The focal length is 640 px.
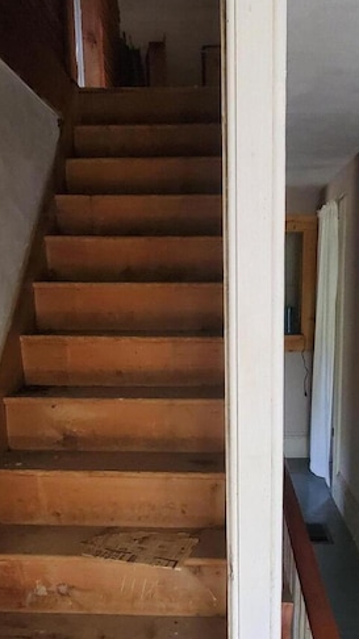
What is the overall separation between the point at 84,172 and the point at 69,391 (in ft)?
3.89

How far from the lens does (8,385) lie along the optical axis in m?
2.26

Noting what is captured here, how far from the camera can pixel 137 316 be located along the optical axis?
2584mm

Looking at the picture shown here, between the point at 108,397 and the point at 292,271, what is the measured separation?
139 inches

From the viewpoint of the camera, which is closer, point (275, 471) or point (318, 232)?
point (275, 471)

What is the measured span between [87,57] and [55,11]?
1283 millimetres

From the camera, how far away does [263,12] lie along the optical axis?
1.03 metres

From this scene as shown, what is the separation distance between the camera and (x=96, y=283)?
2616mm

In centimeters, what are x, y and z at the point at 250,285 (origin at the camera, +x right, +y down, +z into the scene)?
(11, -5, 103)

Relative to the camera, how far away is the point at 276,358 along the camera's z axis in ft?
3.39

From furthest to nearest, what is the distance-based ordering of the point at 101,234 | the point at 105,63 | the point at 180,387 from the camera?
the point at 105,63, the point at 101,234, the point at 180,387

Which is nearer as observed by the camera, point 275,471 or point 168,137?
point 275,471

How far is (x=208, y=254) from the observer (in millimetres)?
2708

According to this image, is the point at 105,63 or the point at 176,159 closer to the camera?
the point at 176,159

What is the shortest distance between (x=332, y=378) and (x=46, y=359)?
2947 millimetres

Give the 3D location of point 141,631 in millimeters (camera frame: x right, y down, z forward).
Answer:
(-106, 836, 1619)

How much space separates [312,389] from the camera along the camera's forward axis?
205 inches

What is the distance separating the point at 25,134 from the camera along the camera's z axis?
8.82 ft

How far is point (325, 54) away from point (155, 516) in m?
1.64

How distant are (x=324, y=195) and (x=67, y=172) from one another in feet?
8.96

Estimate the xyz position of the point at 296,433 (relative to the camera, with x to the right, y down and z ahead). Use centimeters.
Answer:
(102, 100, 547)

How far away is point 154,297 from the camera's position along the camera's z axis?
2575 millimetres

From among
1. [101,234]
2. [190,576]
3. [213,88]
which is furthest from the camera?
[213,88]
